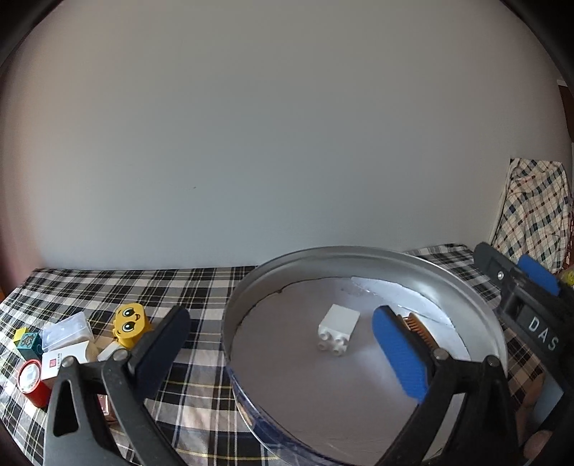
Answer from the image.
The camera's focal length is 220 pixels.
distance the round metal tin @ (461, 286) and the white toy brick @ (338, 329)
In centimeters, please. 15.8
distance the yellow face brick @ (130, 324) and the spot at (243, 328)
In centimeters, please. 12.4
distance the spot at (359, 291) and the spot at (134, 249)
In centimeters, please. 38.1
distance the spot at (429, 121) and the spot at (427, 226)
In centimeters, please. 22.7
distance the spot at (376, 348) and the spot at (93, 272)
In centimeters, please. 49.5
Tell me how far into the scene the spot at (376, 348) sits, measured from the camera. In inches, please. 7.6
